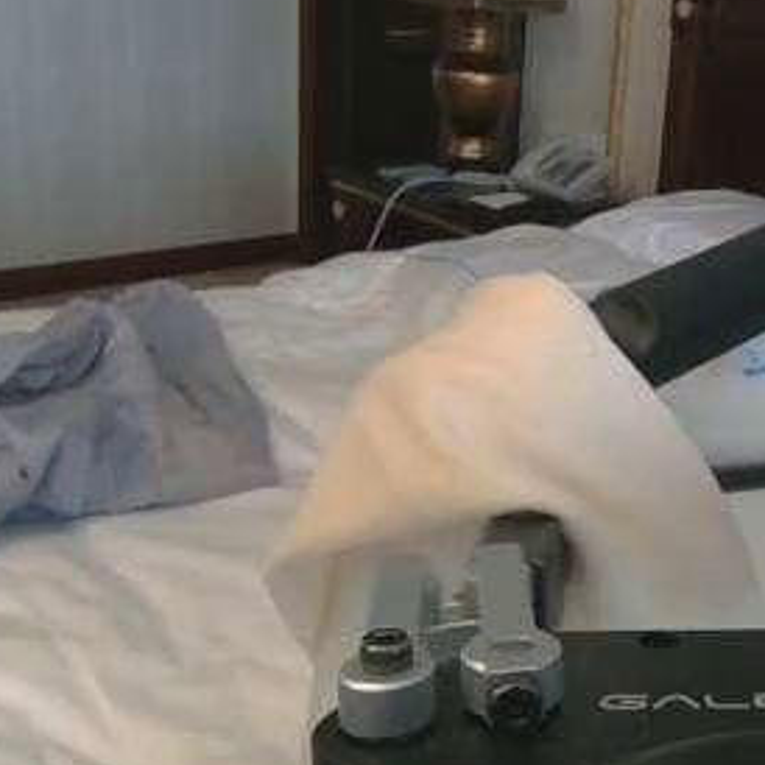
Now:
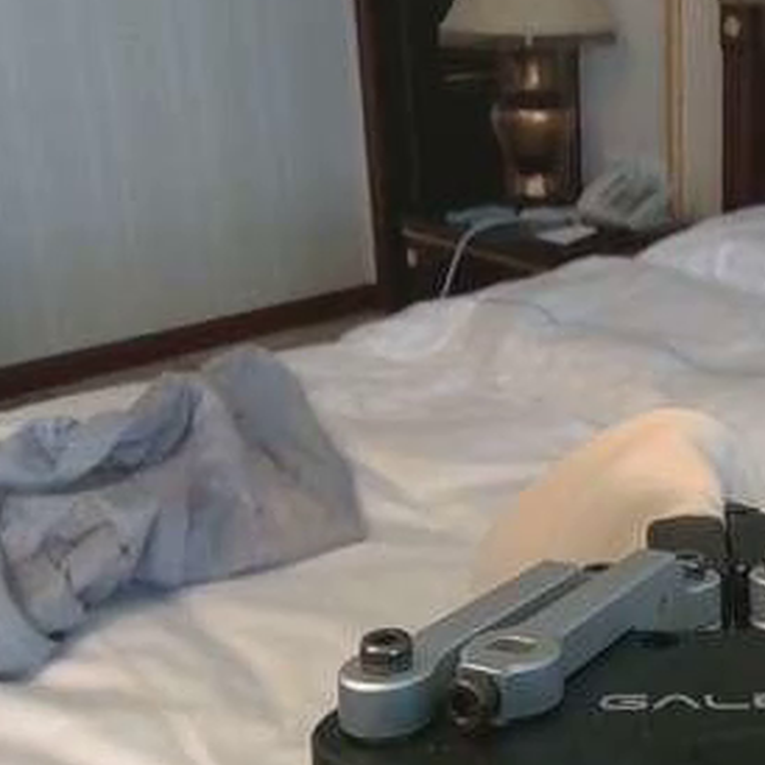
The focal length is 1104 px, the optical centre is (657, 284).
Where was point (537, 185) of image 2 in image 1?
[472, 148]
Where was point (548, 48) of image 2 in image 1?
[496, 11]
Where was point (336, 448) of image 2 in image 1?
[250, 389]
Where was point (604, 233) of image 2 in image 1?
[537, 201]
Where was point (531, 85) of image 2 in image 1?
[476, 46]
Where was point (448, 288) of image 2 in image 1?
[374, 243]
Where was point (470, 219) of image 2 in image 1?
[402, 175]
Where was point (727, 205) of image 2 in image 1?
[662, 186]
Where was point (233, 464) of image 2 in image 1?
[142, 397]
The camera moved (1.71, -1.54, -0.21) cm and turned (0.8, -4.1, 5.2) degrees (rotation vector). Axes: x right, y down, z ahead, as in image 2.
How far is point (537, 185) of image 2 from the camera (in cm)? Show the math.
In image 1: (472, 148)
Lens distortion: small
With the camera's turn undone = (472, 148) rotated by (-0.8, 4.1, -5.2) degrees = (542, 178)
Disparity in y = 178 - 185 = -7 px, too small to triangulate
Depth by eye ≈ 284.4 cm
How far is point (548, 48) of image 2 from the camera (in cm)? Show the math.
In image 1: (496, 11)
Lens distortion: small
With the camera's turn undone = (496, 11) rotated by (-0.8, 4.1, -5.2) degrees = (553, 41)
Disparity in y = 41 - 48 = -7 px, too small to triangulate
Depth by eye ≈ 278.1 cm
